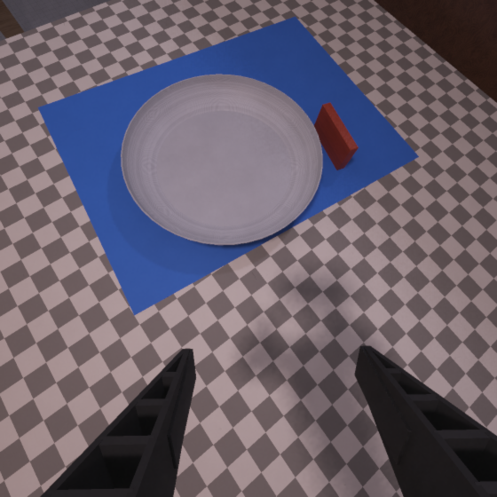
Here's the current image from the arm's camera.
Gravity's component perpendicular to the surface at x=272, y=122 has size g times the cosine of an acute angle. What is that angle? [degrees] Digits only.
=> 27
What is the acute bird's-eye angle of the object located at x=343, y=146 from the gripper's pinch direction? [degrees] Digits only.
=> 68
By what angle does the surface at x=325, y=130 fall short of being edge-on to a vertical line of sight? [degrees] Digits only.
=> 0
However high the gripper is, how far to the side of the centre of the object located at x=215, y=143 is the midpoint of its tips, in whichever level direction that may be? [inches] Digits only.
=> 9.0
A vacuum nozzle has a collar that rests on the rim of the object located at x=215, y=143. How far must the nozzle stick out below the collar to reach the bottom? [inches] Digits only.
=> 1.2
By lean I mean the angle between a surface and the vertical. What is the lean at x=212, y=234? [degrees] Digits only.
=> 56
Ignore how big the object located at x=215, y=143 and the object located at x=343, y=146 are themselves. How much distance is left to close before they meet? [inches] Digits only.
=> 0.8
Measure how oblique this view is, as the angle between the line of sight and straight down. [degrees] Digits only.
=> 17
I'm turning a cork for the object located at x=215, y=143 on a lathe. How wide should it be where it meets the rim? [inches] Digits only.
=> 9.9
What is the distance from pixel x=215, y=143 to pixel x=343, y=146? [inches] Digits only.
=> 6.9
